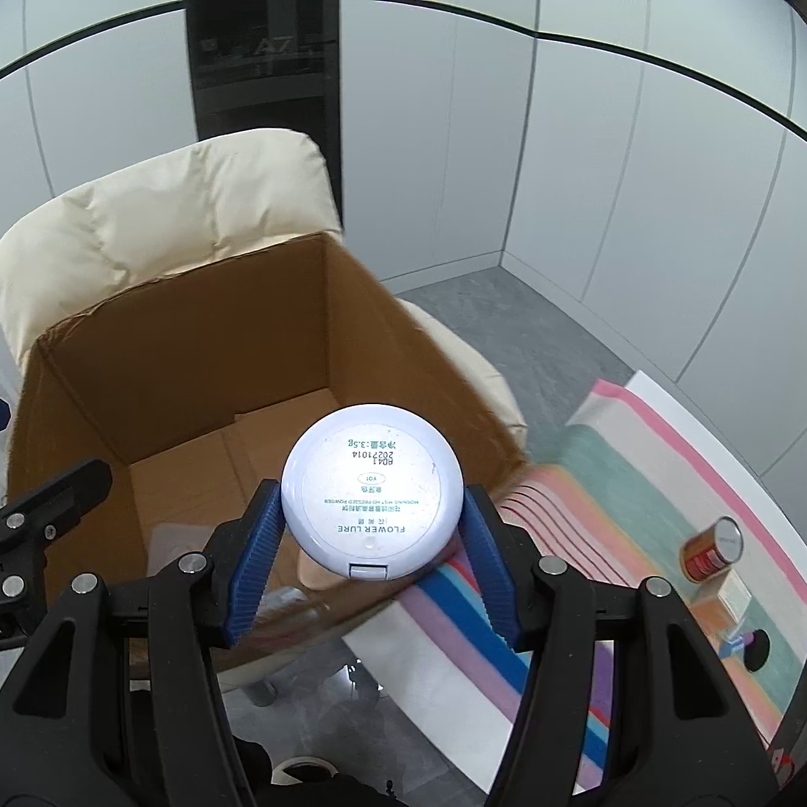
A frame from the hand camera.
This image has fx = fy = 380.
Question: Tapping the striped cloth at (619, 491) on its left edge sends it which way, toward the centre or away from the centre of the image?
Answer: away from the centre

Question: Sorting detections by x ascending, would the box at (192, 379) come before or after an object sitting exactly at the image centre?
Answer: before

